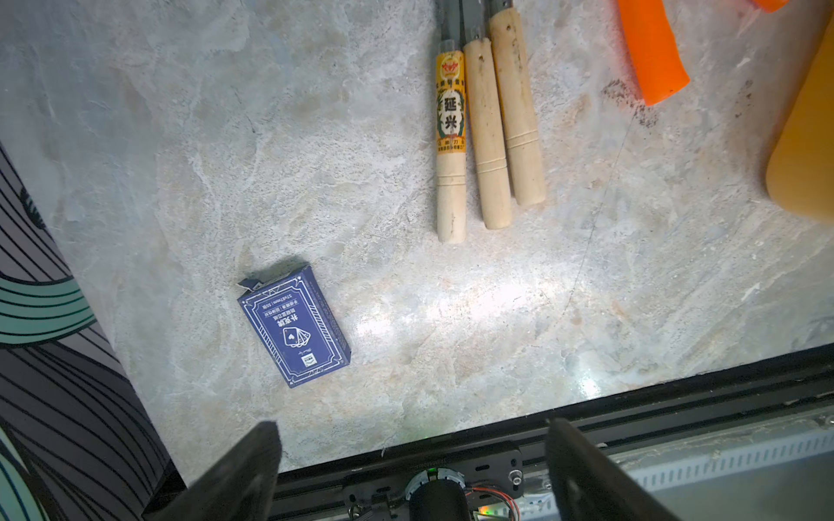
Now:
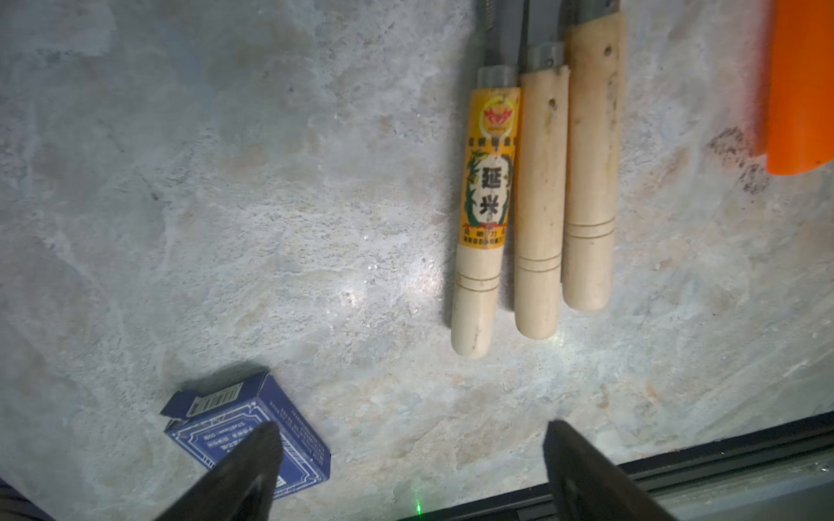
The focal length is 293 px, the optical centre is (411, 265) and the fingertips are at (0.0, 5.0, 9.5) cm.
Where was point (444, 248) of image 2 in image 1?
[429, 168]
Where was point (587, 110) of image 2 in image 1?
[503, 62]
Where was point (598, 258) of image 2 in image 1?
[529, 158]
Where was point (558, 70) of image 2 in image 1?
[482, 40]
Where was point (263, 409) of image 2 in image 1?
[306, 284]
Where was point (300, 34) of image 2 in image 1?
[340, 35]
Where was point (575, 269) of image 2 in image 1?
[516, 171]
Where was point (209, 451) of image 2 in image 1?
[265, 320]
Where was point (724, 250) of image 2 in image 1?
[641, 172]
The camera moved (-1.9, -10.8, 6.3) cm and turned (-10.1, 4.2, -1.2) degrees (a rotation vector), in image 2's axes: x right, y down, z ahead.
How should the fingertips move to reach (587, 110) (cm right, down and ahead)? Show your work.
Same point in image 1: (503, 62)
Lens distortion: small, but non-square pixels can throw off triangulation
Depth by eye ~ 12.2 cm
Right of the camera ~ 7.3 cm
Down from the camera ~ -6.1 cm
From the fingertips = (right, down, depth) - fingertips = (7.3, -6.1, 12.2) - (0.0, 5.0, 9.5) = (7.3, -11.1, 2.7) cm
Would the fingertips close on that exact spot? no
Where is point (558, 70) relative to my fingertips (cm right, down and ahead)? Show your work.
Same point in image 1: (482, 40)
Lens distortion: small, but non-square pixels can throw off triangulation
Depth by eye ~ 11.5 cm
Right of the camera ~ 5.8 cm
Down from the camera ~ -7.2 cm
From the fingertips = (right, down, depth) - fingertips = (5.8, -7.2, 11.5) - (0.0, 5.0, 9.5) = (5.8, -12.2, 2.0) cm
Would the fingertips close on that exact spot? no
